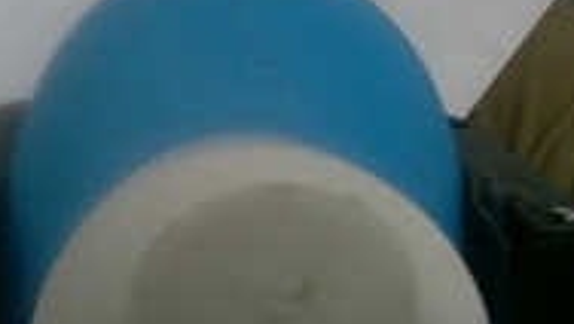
From where the picture was taken, the surface at <468, 29> is about 351 millimetres away.
From where the picture was taken, the surface at <123, 313> is about 60 millimetres away.
From where the picture was taken, the surface at <50, 4> is about 319 millimetres away.
From where the picture was taken, the surface at <276, 273> is about 63 millimetres away.
From where the picture was taken, the surface at <242, 282> is about 62 millimetres away.
